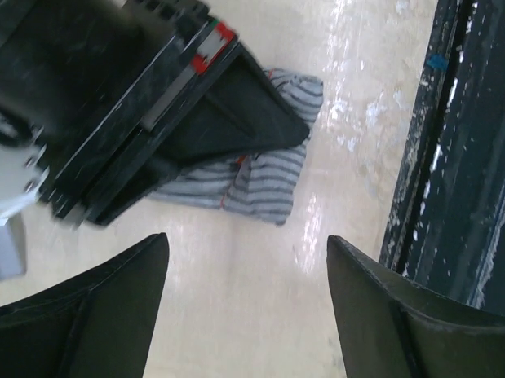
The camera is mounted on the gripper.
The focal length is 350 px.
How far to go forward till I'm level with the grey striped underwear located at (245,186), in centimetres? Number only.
5.7
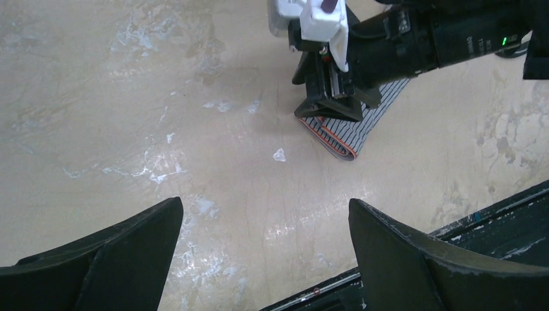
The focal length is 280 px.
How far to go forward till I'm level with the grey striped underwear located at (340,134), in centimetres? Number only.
17.0
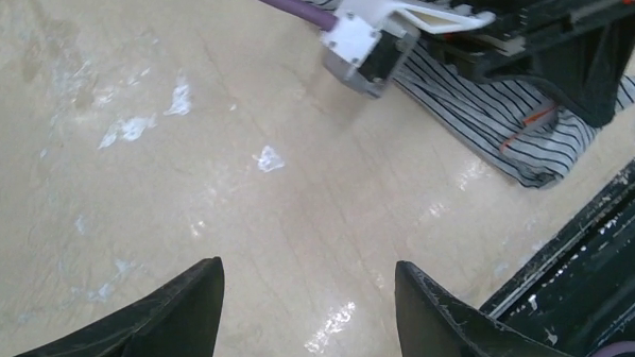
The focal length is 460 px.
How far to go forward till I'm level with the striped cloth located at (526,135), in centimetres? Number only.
14.8
